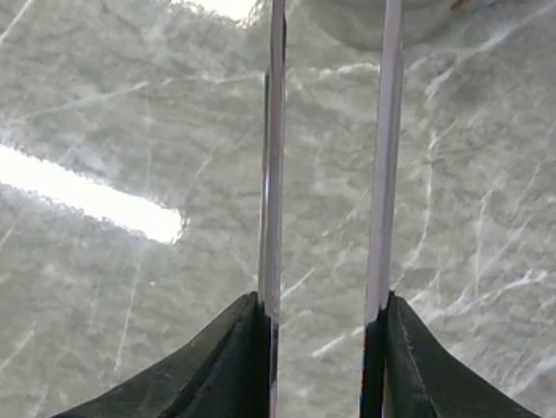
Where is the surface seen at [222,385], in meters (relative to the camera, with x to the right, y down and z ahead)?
(-0.009, 0.028, 0.098)

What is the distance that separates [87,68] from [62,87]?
0.020 metres

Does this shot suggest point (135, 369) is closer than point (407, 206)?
No

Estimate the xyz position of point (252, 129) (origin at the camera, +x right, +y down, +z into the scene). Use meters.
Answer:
(-0.015, -0.048, 0.380)

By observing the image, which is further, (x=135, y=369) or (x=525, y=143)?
(x=135, y=369)

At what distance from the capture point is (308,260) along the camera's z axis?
0.387 meters

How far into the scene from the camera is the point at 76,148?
0.400m

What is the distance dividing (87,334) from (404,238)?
8.48 inches

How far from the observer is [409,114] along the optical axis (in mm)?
364

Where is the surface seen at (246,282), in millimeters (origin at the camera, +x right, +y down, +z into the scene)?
(-19, 47, 396)

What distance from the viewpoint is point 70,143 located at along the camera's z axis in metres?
0.401

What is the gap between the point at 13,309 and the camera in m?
0.424

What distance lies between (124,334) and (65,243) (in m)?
0.070

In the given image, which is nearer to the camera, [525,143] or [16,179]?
[525,143]

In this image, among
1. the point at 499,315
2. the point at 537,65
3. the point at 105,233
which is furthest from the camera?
the point at 105,233

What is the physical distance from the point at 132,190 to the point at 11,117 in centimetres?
8.7

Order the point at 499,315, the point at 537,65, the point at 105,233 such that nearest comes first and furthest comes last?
1. the point at 537,65
2. the point at 499,315
3. the point at 105,233

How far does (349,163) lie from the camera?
374mm

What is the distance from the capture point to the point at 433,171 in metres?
0.366

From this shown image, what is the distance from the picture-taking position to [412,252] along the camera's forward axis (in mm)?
375

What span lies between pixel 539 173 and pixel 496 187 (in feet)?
0.086

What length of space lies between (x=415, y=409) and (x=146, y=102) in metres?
0.335

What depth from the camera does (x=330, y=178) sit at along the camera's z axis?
0.377 m
